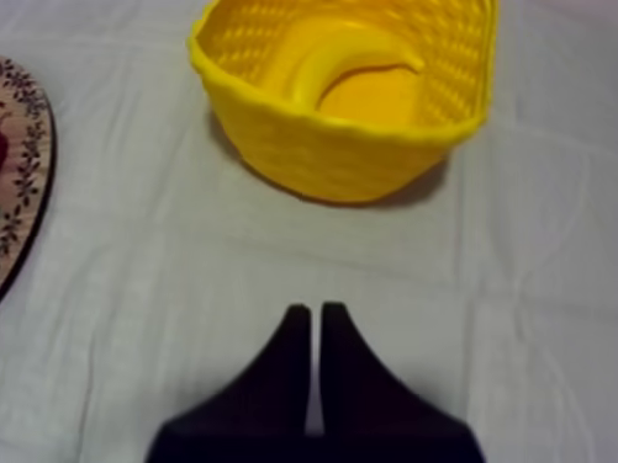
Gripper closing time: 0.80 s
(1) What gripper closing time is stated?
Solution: The stated gripper closing time is 0.80 s.
(2) From where this photo was taken, how far away is the spot at pixel column 168, row 294? Answer in inches. A rough figure will do. Leave out the unit.
Solution: 12
(3) Between the banana at column 339, row 54 and the spot at pixel column 501, row 228, how far is it? Answer in inches. A rough figure will do. Leave out the unit.
Solution: 8
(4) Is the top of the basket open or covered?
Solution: Open
(5) What is the distance between the camera and the banana at column 339, row 54? Answer in inches. A rough figure will do. Leave out the unit.
Solution: 16
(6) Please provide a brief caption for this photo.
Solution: Yellow basket above a dark gripper
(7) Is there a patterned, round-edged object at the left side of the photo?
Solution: Yes, there is.
(8) What's farther from the viewpoint: the spot at pixel column 230, row 341 or the spot at pixel column 149, row 104?
Solution: spot at pixel column 149, row 104
